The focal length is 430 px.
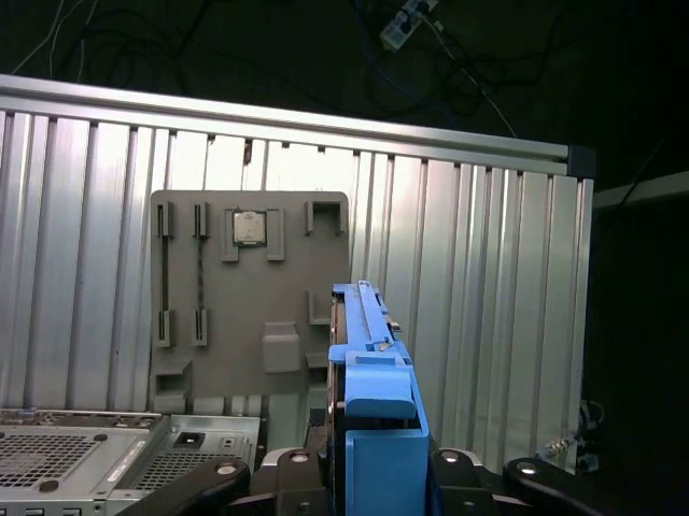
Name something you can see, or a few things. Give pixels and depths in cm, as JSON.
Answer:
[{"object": "disk", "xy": [371, 376], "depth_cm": 11.0}, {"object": "grey parts tray", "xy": [250, 290], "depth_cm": 45.1}, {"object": "ribbed aluminium table", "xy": [484, 301], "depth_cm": 49.8}]

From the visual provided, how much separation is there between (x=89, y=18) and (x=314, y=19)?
65.6cm

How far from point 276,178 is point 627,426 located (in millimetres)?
1580

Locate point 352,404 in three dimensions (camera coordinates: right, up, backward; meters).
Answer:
(0.002, -0.034, -0.103)

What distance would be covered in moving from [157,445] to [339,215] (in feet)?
0.92

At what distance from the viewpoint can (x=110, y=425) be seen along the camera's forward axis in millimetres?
396

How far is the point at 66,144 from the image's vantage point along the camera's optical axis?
0.44 meters

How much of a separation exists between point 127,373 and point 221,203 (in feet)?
0.67

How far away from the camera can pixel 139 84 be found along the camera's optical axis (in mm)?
1238

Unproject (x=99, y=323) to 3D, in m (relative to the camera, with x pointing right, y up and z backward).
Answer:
(-0.254, -0.062, -0.438)

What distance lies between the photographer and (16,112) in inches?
16.98

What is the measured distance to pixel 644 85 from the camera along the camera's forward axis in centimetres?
147.6

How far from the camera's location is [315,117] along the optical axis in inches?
18.54

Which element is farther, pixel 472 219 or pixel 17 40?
pixel 17 40

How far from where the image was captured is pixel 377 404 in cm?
10.4

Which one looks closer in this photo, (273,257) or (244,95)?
(273,257)

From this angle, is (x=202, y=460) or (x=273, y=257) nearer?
(x=202, y=460)

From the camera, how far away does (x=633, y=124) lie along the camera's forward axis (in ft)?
4.82
